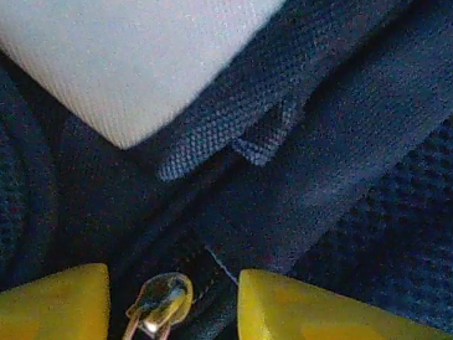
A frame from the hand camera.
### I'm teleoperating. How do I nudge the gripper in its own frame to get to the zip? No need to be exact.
Left 2 mm, then down 6 mm, then forward 2 mm

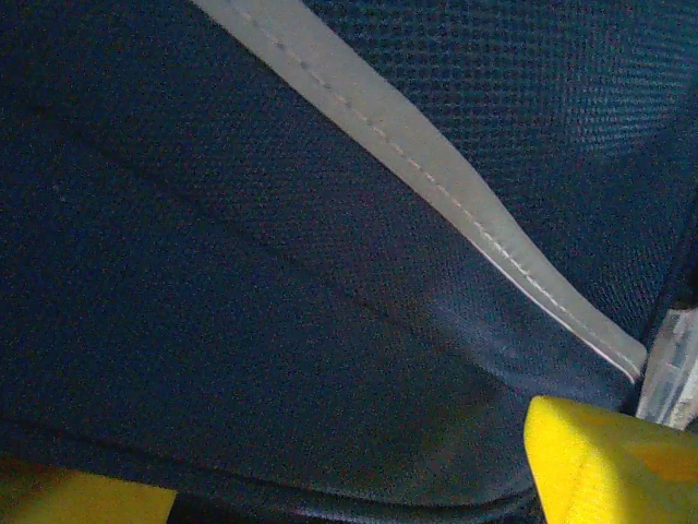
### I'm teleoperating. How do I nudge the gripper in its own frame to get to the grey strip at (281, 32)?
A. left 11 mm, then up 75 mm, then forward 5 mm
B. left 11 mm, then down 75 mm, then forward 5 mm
A.

